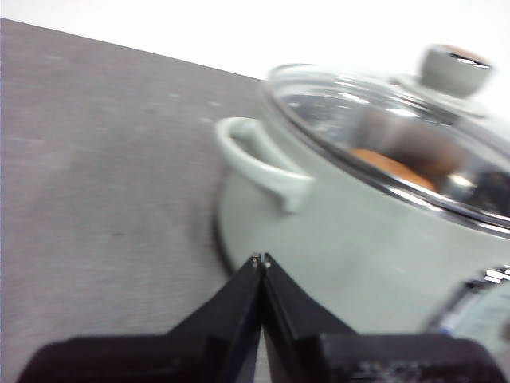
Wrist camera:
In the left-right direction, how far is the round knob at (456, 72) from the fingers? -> right 12.6 centimetres
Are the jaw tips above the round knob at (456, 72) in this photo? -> no
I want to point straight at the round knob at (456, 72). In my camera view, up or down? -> up
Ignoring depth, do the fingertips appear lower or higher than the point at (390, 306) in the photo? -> higher
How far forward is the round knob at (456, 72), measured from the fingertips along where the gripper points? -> around 13.2 centimetres
